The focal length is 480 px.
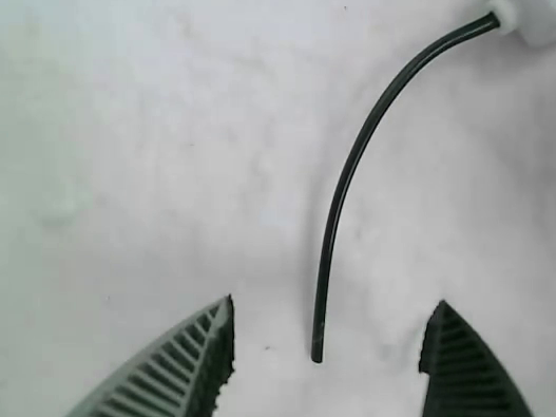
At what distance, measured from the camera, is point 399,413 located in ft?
0.497

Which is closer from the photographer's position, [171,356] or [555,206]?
[171,356]

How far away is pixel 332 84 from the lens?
0.529ft

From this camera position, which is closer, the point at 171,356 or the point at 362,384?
the point at 171,356

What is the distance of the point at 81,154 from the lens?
168mm

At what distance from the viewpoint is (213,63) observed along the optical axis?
0.166 m

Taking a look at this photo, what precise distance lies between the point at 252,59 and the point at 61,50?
70 mm

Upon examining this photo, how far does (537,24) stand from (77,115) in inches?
6.01

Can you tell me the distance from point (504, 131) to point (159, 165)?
11.4 cm

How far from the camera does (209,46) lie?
0.546 feet

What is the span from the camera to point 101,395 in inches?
3.51

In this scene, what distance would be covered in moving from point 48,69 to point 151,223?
0.223ft

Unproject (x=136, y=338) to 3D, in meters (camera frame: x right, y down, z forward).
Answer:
(-0.049, 0.045, 0.161)

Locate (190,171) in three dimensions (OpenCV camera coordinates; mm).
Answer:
(-30, -13, 164)

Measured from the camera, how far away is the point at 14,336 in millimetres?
166

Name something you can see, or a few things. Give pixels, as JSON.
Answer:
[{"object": "black cable", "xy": [346, 184]}, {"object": "white plug", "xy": [547, 8]}]

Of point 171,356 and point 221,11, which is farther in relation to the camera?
point 221,11

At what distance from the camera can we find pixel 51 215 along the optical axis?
168 millimetres
